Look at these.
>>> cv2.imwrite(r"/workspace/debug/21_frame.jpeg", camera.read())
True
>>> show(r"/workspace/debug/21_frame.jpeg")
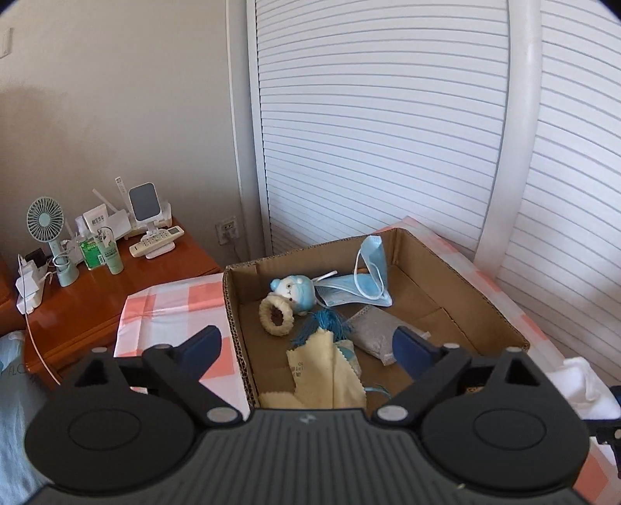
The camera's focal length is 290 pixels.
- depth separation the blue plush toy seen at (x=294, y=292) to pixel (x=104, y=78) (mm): 190
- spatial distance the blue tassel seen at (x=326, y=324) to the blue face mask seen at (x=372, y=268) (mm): 82
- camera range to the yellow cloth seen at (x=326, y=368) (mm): 252
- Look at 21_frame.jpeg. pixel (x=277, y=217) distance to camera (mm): 999
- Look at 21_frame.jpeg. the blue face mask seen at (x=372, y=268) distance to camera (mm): 320
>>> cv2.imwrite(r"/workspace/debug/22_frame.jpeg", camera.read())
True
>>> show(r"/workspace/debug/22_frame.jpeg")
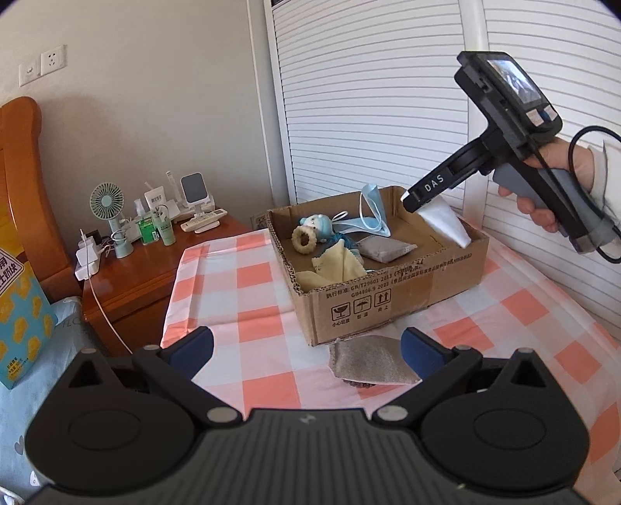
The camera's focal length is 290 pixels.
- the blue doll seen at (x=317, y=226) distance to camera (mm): 458
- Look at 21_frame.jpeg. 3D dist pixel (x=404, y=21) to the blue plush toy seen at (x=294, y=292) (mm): 512
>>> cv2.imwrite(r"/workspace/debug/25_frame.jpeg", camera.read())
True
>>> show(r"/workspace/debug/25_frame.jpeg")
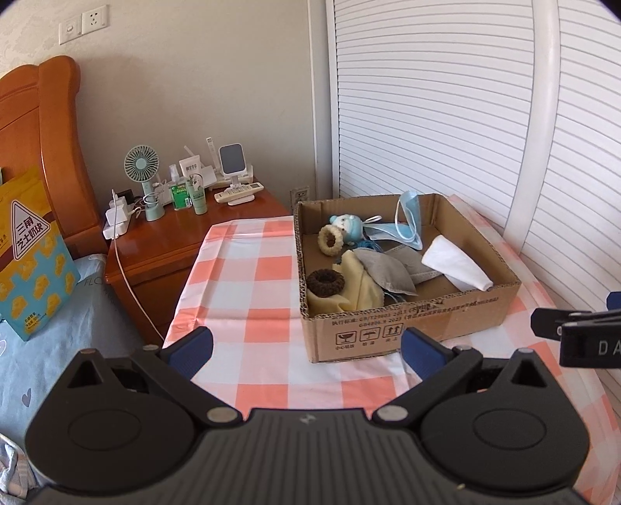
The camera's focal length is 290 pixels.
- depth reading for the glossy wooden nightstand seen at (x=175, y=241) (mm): 637
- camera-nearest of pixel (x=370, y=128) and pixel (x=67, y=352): pixel (x=67, y=352)
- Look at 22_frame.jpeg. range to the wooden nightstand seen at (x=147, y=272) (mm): 610
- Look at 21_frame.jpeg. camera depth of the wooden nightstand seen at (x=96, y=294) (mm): 484
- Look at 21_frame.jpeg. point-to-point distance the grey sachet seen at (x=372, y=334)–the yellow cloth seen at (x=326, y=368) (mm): 73
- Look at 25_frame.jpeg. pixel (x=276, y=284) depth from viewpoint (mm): 413
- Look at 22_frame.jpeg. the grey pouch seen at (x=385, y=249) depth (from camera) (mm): 396
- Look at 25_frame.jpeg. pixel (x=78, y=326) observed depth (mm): 454
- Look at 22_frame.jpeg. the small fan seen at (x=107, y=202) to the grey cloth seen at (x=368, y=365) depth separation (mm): 387
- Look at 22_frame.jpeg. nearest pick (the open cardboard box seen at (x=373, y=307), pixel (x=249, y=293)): open cardboard box seen at (x=373, y=307)
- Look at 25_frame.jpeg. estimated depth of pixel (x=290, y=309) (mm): 375
